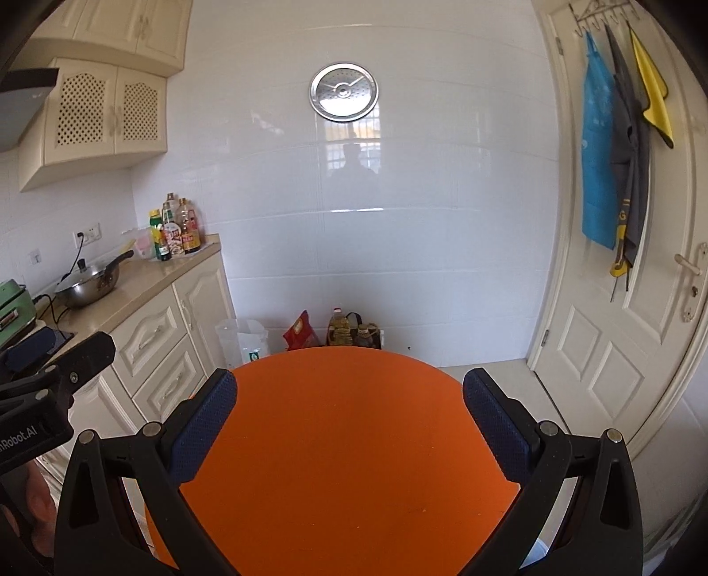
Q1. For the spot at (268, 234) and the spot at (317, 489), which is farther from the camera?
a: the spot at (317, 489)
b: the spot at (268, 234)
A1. b: the spot at (268, 234)

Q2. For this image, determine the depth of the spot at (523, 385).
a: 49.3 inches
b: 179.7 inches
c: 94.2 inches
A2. a: 49.3 inches

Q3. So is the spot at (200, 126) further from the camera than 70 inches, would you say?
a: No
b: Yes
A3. a: No

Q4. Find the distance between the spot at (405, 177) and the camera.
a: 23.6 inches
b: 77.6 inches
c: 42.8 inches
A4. c: 42.8 inches

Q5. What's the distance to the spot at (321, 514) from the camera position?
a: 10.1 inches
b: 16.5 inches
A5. a: 10.1 inches

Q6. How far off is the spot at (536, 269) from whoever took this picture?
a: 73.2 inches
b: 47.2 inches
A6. b: 47.2 inches

